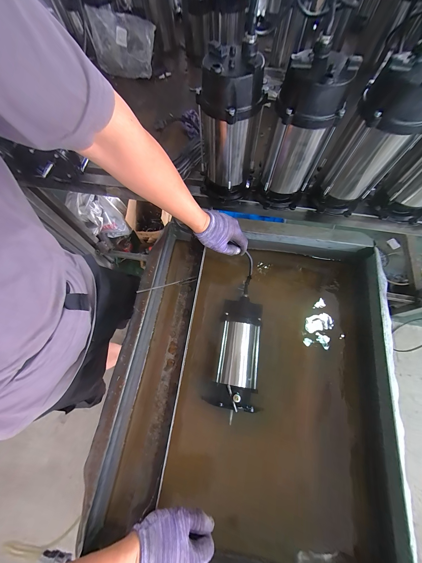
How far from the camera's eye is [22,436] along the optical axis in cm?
111.6

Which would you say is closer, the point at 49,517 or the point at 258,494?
the point at 258,494

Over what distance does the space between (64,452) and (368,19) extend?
7.831 feet

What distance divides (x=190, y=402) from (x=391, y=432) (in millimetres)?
439

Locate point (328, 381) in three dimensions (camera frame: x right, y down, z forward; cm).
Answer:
(30.4, 25.8, 54.0)

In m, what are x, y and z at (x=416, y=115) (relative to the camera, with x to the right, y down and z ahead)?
(0.337, -0.272, 0.343)

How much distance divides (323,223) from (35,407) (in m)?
0.83

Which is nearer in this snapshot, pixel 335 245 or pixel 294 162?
pixel 294 162

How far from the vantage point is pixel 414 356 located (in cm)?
118.4

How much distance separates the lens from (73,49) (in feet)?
0.71

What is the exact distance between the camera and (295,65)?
36.5 cm

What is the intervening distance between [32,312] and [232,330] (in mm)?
435

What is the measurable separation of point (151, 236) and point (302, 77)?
1.20 m

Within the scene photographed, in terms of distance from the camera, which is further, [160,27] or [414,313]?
[414,313]

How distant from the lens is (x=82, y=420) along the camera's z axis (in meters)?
1.12

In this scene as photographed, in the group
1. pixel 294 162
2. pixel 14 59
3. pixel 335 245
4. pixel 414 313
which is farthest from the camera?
pixel 414 313

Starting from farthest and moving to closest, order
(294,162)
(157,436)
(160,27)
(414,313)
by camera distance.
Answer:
1. (414,313)
2. (160,27)
3. (294,162)
4. (157,436)

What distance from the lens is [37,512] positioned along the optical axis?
1025 mm

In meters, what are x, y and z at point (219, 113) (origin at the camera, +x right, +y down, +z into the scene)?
(0.017, -0.327, 0.405)

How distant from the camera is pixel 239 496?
0.49 meters

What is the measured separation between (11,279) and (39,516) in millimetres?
1489

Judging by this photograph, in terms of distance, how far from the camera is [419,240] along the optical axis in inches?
56.61

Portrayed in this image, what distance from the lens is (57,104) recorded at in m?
0.21
